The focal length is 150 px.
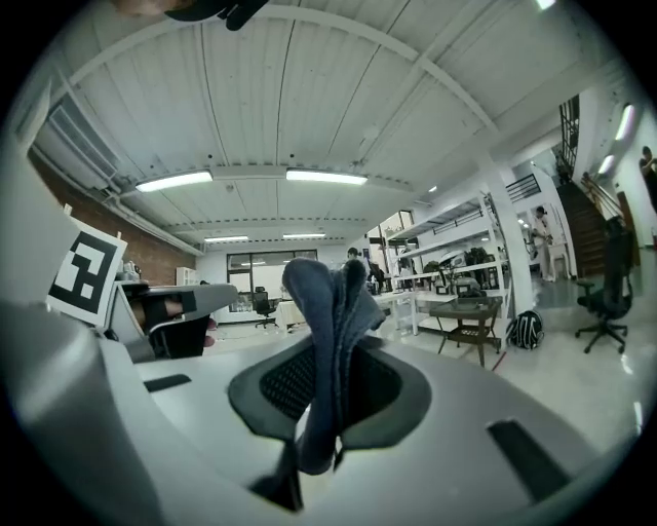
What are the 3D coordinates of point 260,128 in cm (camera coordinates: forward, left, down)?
(140.6, 86.3, -152.7)

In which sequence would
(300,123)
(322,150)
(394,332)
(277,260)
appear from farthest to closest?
(277,260) → (394,332) → (322,150) → (300,123)

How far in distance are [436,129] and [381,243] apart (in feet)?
19.767

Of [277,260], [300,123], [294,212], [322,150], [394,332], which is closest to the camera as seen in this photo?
[300,123]

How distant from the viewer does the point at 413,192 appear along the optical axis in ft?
9.427

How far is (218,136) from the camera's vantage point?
1.312 meters

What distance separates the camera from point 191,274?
12.606ft

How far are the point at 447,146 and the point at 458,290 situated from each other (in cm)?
223.6

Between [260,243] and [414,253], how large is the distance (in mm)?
4979

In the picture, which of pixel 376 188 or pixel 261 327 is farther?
pixel 261 327

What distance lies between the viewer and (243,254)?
5.055 metres

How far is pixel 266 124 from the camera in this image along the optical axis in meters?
1.373

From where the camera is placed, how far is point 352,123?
4.989ft

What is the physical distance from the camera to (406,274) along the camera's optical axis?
2.923 meters

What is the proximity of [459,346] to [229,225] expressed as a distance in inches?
202.20

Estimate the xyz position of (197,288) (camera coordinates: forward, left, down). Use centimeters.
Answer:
(12.6, 13.8, 3.1)

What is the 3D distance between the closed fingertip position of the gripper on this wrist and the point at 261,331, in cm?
456.6

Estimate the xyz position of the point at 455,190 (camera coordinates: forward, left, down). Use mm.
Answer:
(4886, -4820, -2675)

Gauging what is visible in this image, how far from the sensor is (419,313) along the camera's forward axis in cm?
296.2

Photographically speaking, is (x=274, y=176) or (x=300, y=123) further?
(x=274, y=176)

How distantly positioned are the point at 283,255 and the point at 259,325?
2576 mm

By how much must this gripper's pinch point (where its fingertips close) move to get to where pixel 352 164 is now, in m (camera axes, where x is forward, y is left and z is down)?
(1.707, -0.256, -1.260)

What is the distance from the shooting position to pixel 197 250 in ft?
13.124

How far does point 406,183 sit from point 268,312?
16.468 ft

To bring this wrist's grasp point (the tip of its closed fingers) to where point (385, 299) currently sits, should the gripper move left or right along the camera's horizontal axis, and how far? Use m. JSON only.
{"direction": "right", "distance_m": 0.806}

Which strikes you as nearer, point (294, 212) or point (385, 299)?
point (385, 299)

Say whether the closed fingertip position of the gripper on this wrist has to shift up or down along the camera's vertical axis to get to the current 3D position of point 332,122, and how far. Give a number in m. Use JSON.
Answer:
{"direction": "up", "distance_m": 1.668}
